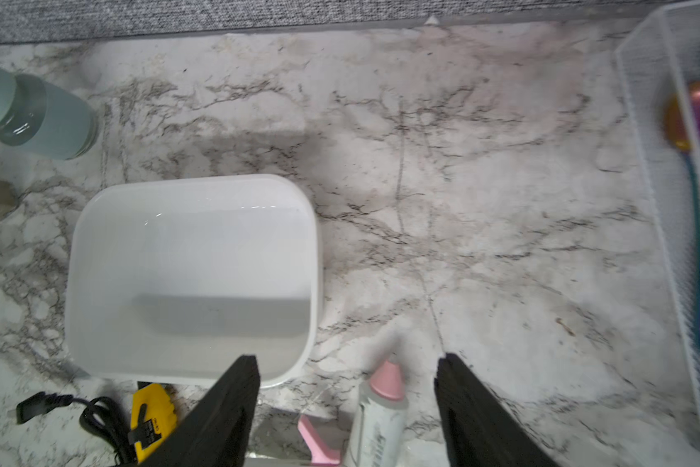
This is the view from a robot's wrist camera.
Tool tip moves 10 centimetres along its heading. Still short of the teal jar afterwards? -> Yes
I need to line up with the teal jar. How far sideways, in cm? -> 34.0 centimetres to the left
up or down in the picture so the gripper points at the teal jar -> Up
